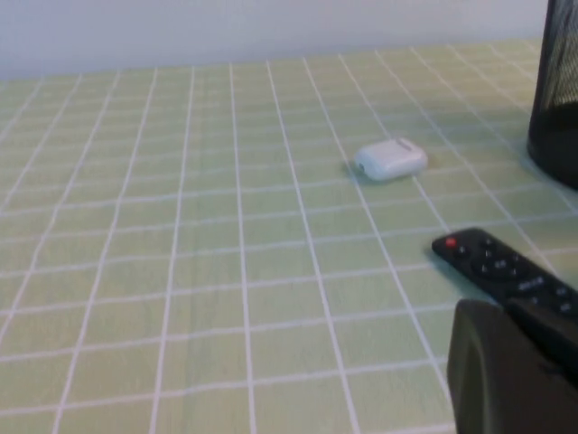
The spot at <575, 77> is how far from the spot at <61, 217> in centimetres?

45.9 cm

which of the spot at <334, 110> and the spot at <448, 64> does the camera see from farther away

The spot at <448, 64>

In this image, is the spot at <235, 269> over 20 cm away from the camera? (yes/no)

Yes

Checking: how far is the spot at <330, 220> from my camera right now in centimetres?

40.3 cm

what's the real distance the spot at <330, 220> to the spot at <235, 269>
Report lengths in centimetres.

8.6 cm

